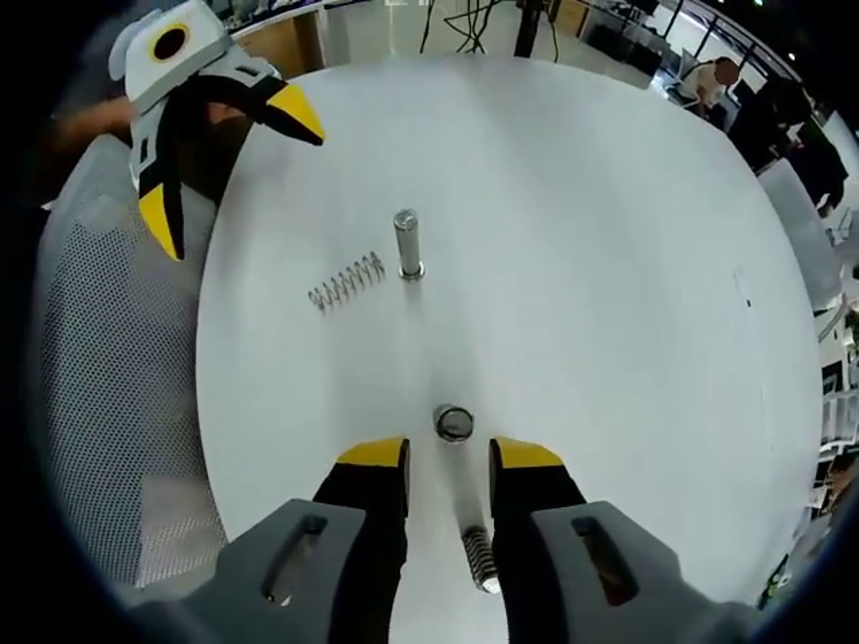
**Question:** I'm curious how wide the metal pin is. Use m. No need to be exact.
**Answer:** 0.02

